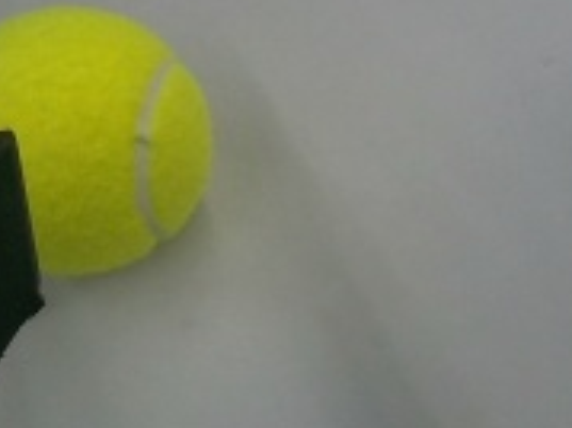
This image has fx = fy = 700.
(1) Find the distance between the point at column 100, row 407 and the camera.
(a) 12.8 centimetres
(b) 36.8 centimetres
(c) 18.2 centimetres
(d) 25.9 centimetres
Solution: c
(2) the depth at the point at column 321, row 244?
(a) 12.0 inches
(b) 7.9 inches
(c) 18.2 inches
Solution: b
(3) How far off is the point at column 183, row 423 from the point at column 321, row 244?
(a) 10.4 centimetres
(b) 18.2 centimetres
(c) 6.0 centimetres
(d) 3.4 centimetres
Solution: c
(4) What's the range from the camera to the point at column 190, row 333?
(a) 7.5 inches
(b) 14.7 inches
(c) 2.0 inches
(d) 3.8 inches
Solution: a
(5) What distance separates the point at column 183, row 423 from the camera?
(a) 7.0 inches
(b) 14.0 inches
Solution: a
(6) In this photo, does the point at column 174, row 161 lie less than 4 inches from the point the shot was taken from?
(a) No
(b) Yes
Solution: a
